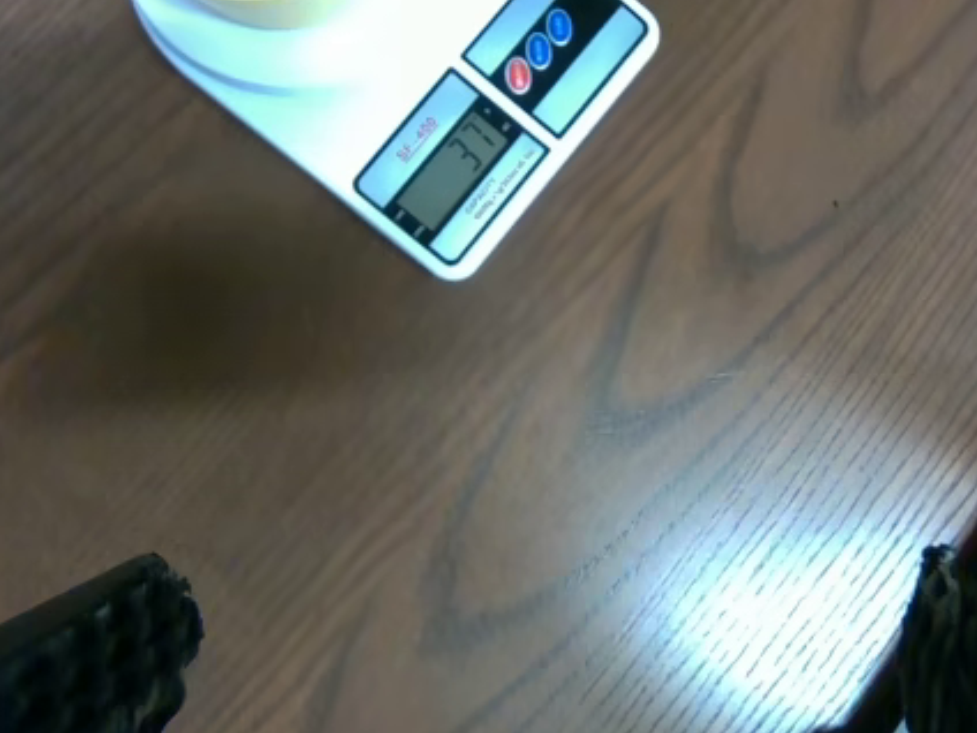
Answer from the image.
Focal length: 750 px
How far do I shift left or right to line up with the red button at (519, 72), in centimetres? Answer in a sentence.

The TCP must translate sideways to align with the red button at (519, 72), by 1.5 centimetres to the left.

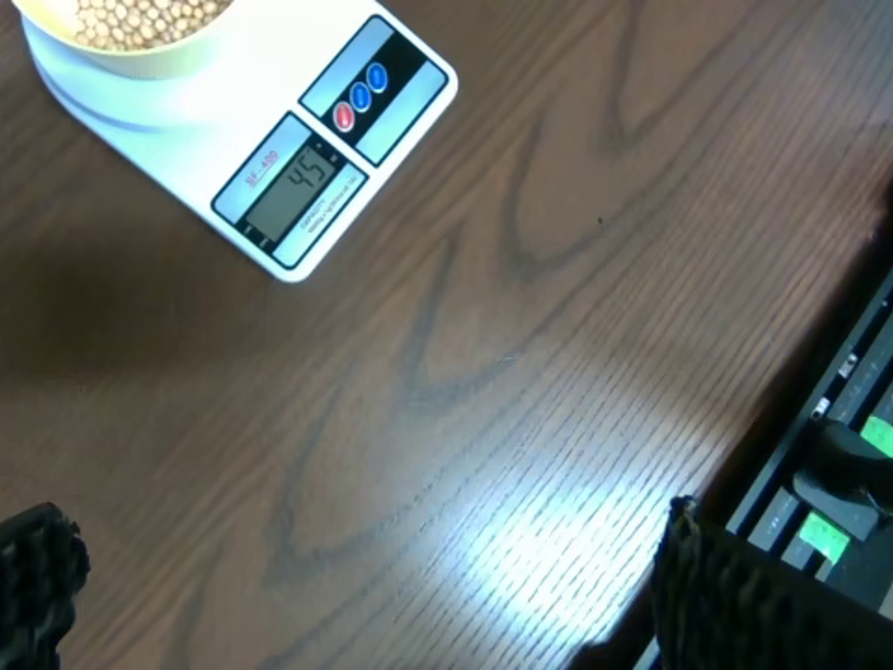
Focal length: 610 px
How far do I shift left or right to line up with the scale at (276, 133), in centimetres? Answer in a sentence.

The TCP must translate sideways to align with the scale at (276, 133), by 5.1 centimetres to the left.

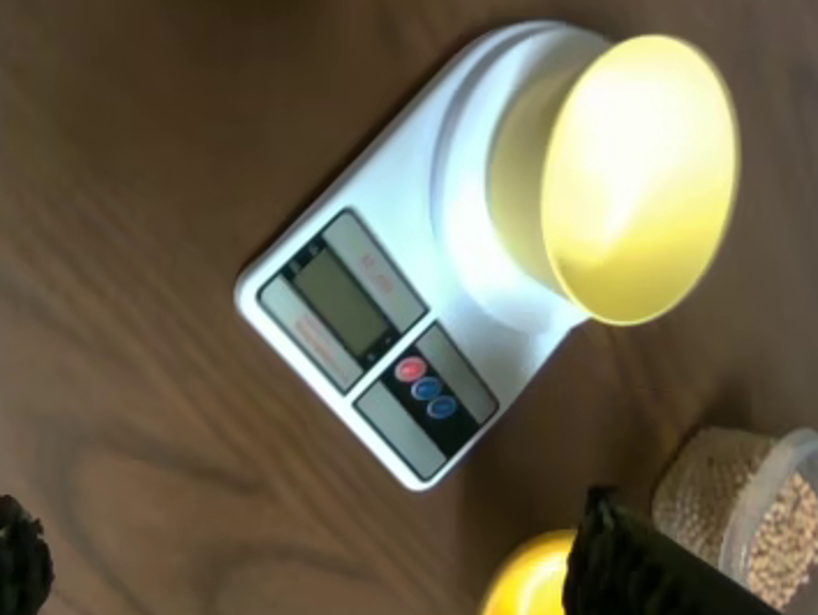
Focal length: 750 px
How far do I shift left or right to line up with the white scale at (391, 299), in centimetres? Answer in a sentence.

The TCP must translate sideways to align with the white scale at (391, 299), by 3.4 centimetres to the right.

